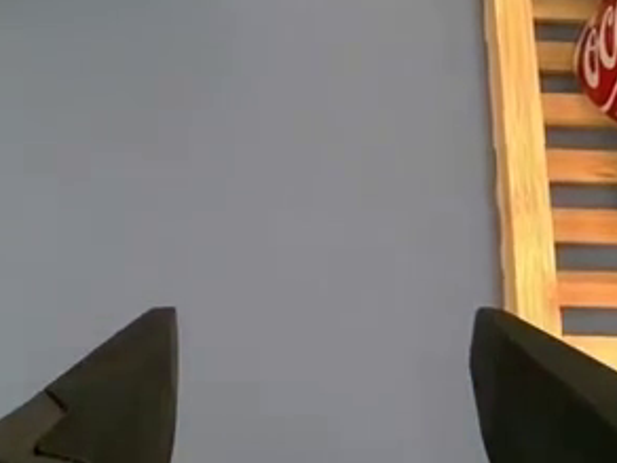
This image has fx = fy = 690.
**For this image, determine the depth of pixel (7, 163).**
approximately 289 millimetres

**What depth would a depth sensor at the camera report for pixel (142, 30)?**
approximately 313 millimetres

**distance from camera to pixel (189, 53)?**
approximately 311 millimetres

**Tell me if pixel (406, 98) is nearer to the camera than 700 millimetres. (yes/no)**
yes

**What's the length of the vector from pixel (406, 98) to pixel (142, 30)?**
approximately 125 millimetres

**Quick sanity check: pixel (510, 43) more than 700 millimetres out from the camera? (yes/no)**
no

